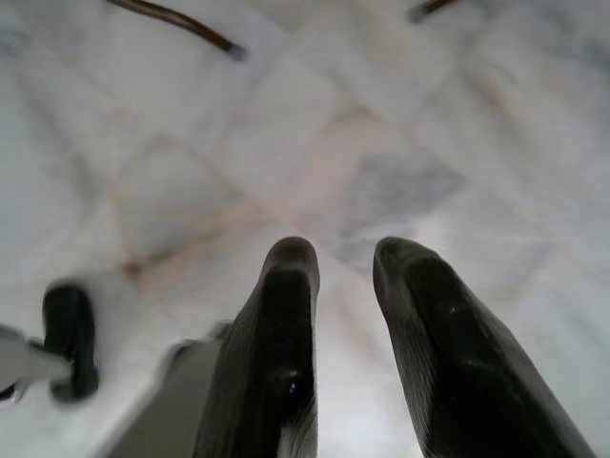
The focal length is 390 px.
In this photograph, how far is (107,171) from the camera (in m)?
0.698

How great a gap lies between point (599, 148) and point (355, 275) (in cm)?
59.9

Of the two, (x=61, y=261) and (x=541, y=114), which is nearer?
(x=61, y=261)

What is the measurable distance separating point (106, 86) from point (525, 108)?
0.854 m

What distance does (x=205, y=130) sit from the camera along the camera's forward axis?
0.706m

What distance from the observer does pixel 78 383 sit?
22.75 inches

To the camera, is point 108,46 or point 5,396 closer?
point 5,396

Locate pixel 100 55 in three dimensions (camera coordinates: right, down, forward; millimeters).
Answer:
(-419, -345, 781)

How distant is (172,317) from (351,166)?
398mm

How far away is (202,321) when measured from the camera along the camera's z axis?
2.095ft

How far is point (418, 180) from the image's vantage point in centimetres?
67.7

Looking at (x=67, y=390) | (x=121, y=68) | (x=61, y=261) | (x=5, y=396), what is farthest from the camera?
(x=121, y=68)

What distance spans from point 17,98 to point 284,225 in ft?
1.995

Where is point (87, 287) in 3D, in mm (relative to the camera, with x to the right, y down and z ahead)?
(-368, 106, 645)

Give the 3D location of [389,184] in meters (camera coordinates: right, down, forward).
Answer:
(0.147, -0.070, 0.673)

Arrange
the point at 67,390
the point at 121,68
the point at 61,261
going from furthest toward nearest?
the point at 121,68, the point at 61,261, the point at 67,390

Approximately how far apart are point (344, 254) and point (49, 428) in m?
0.546

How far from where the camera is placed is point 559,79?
0.808m

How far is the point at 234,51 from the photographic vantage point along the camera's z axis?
2.367 ft

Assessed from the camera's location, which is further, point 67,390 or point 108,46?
point 108,46

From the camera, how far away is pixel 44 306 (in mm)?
602

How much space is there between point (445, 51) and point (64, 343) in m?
0.869

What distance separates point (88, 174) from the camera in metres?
0.699
